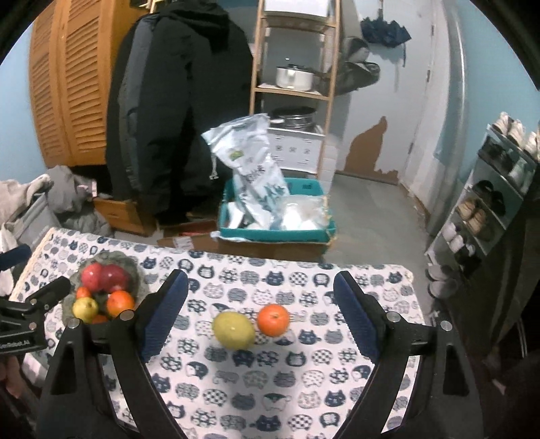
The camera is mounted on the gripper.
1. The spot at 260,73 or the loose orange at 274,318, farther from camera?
The spot at 260,73
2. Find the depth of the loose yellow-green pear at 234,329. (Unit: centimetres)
Approx. 30.8 cm
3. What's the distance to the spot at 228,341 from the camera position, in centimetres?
Approx. 30.2 cm
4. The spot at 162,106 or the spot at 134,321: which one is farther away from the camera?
The spot at 162,106
